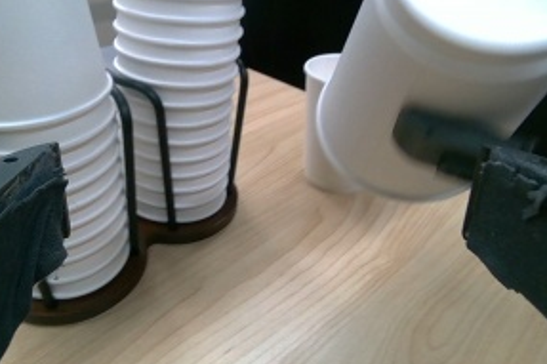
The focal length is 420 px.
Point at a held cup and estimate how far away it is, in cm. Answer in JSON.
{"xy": [475, 58], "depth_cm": 11.9}
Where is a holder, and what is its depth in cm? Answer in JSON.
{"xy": [164, 161], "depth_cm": 28.5}
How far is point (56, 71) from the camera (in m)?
0.192
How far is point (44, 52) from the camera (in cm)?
18.6
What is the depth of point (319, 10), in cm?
130.7
